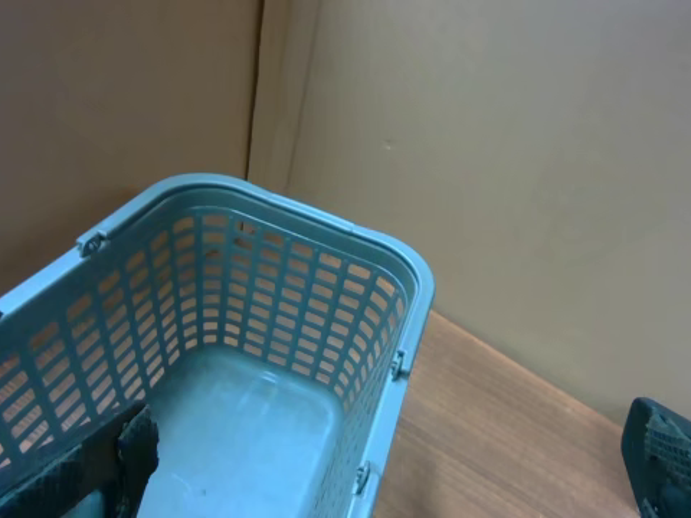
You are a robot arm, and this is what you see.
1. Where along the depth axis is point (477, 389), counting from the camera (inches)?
29.0 inches
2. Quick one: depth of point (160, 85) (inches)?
24.3 inches
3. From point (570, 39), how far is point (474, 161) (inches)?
8.3 inches
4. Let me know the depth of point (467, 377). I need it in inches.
29.6 inches
